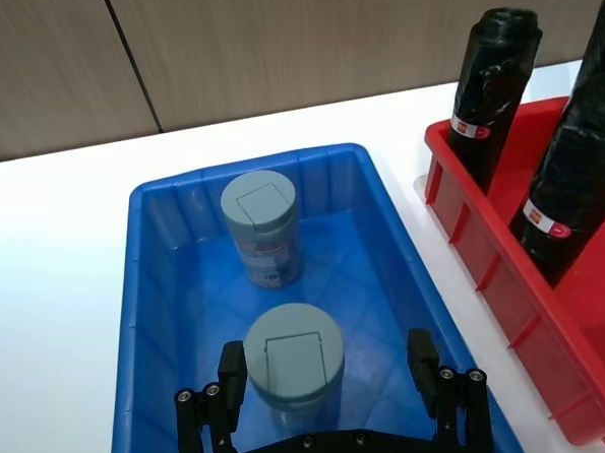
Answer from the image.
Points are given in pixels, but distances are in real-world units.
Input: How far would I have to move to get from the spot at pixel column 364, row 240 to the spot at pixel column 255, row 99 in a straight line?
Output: I get 219 millimeters.
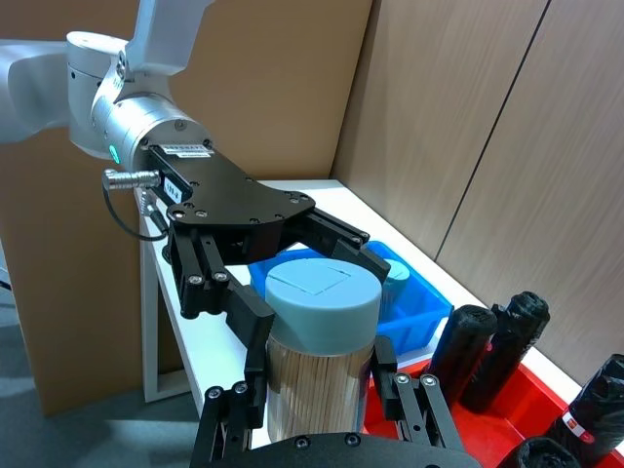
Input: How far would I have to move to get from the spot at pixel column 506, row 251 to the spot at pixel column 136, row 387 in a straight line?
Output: I get 983 millimeters.
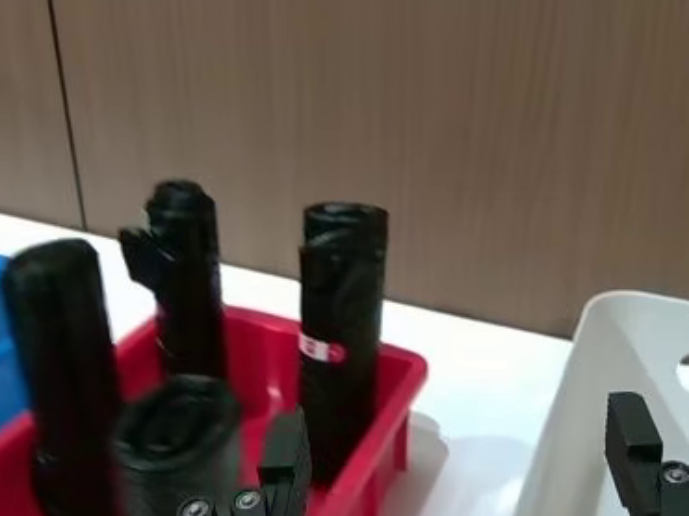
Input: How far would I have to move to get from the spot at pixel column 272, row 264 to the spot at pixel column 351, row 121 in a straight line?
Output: I get 162 millimeters.
